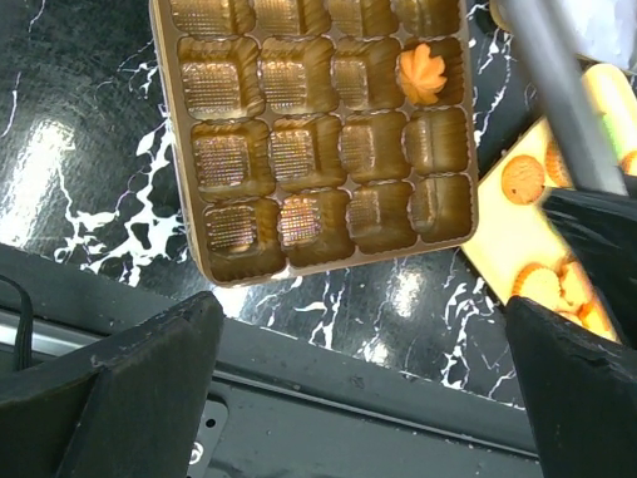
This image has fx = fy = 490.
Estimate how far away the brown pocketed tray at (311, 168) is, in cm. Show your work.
Actual span ≈ 18.0 cm
Edge pixels: (170, 114), (470, 87)
Span in the image = √((470 - 170)² + (114 - 87)²) = 301 px
Depth = focal length · actual span / span in the image = 490 · 18.0 / 301 = 29.3 cm
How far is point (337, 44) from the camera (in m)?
0.31
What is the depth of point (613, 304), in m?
0.20
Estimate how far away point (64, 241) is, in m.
0.28
